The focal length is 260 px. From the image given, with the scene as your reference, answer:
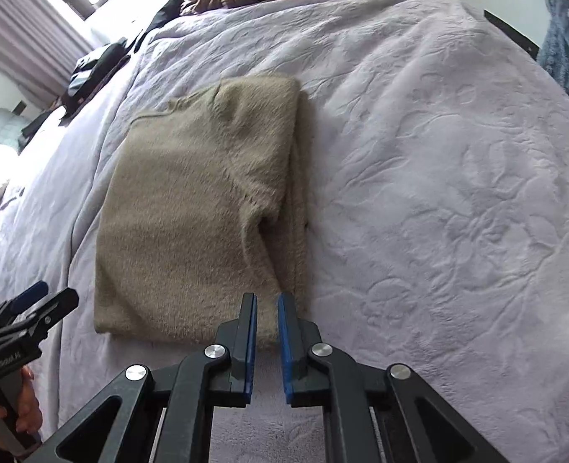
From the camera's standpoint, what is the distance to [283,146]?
0.599 feet

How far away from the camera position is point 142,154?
22.9 cm

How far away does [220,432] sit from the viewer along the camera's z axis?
0.432 feet

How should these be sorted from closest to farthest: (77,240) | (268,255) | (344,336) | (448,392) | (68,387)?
(448,392), (344,336), (268,255), (68,387), (77,240)

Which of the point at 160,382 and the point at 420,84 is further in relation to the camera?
the point at 420,84

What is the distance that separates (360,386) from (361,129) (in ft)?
0.652

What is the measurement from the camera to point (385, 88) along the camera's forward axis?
0.676 ft

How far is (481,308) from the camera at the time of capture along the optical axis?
4.34 inches

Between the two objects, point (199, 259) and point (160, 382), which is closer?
point (160, 382)

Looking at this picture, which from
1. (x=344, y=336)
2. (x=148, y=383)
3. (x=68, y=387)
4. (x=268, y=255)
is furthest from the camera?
(x=68, y=387)

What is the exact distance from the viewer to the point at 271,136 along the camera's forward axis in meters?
0.186

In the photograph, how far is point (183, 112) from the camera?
273 mm

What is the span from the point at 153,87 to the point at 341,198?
0.408 metres

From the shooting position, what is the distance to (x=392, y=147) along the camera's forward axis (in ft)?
0.599

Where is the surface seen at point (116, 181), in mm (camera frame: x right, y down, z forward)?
(-176, -54, 226)

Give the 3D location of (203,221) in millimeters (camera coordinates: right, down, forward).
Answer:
(-59, -8, 182)

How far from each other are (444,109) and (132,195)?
0.292m

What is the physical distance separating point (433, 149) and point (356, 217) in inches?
3.27

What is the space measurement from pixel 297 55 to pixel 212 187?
0.215m

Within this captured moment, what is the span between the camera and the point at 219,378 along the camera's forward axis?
0.067m

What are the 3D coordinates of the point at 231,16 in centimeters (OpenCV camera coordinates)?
(-9.7, -44.2, 38.3)

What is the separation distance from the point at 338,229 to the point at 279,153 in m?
0.069

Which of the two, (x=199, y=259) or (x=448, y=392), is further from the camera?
(x=199, y=259)
